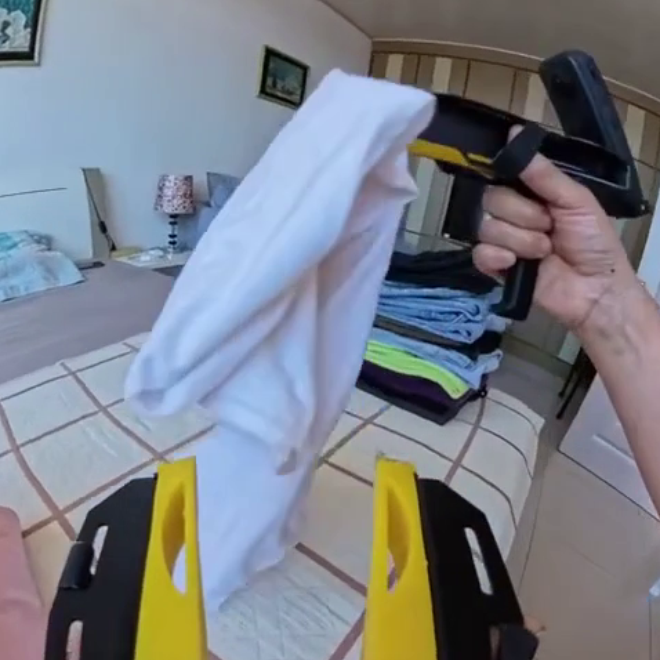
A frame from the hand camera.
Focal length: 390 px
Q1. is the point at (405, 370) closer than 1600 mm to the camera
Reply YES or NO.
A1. YES

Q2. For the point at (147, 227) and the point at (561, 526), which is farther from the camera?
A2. the point at (147, 227)

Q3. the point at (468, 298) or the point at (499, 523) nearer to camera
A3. the point at (499, 523)

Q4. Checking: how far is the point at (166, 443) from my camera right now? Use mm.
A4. approx. 542 mm

